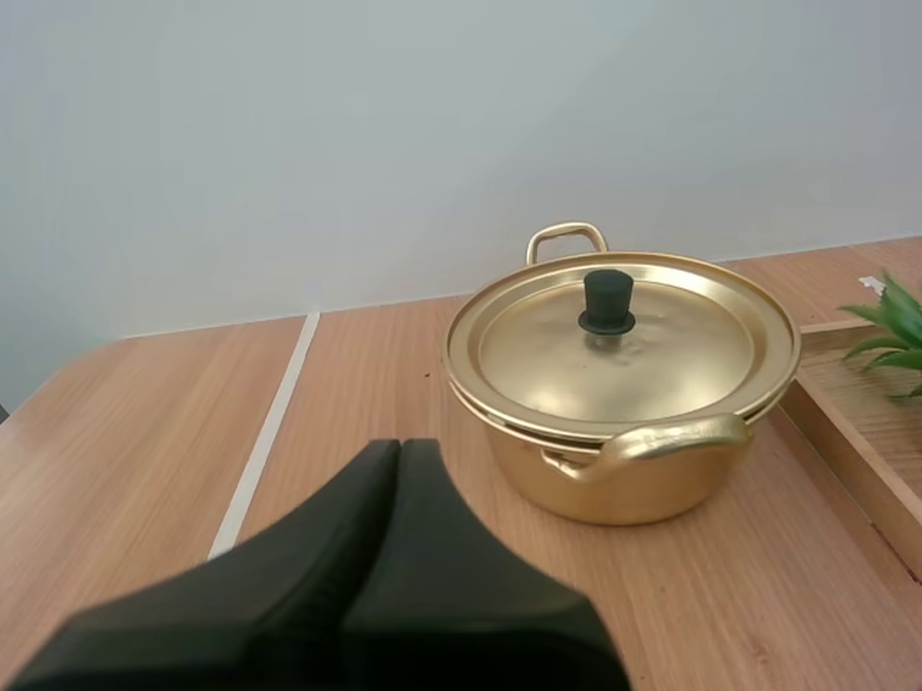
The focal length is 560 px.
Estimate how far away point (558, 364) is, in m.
0.267
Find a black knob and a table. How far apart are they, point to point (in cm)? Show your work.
Black knob: pixel (608, 301), depth ≈ 26.7 cm
Table: pixel (131, 475), depth ≈ 34.3 cm
Offset in the image plane ≈ 29.3 cm
Depth offset = 34.3 - 26.7 = 7.6 cm
Distance = √(offset in the image plane² + depth offset²) = √(29.3² + 7.6²) = 30.3 cm
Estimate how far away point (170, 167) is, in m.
0.429
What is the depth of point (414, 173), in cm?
43.9
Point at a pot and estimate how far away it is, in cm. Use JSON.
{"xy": [634, 484], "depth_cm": 23.4}
